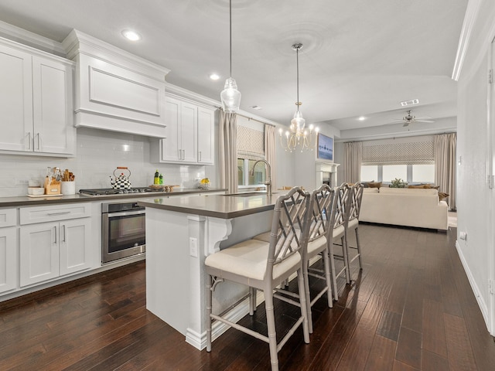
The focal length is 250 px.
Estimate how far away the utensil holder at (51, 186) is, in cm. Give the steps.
Edge pixels: (52, 177), (52, 195)
True span ≈ 19.9 cm
Apparent span = 195 - 177 = 18 px
Distance = focal length × true span / apparent span = 250 × 19.9 / 18 = 276.4 cm
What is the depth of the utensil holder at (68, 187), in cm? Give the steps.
Edge pixels: (60, 188), (75, 188)
True span ≈ 17.5 cm
Apparent span = 75 - 60 = 15 px
Distance = focal length × true span / apparent span = 250 × 17.5 / 15 = 291.7 cm
